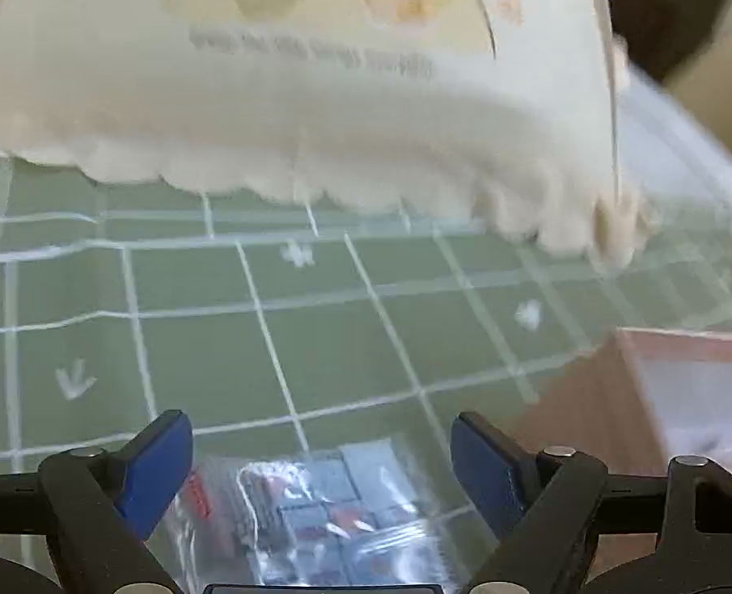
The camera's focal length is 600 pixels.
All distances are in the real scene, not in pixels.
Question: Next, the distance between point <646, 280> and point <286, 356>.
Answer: 22.8 cm.

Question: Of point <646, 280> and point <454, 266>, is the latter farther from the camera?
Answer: No.

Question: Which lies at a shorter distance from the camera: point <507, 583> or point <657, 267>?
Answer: Point <507, 583>.

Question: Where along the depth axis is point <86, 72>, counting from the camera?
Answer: 25.3 cm.

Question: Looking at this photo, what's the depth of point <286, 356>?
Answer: 22.6 cm.

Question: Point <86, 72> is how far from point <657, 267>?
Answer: 34.3 cm.

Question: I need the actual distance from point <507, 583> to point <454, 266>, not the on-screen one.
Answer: 23.1 cm.

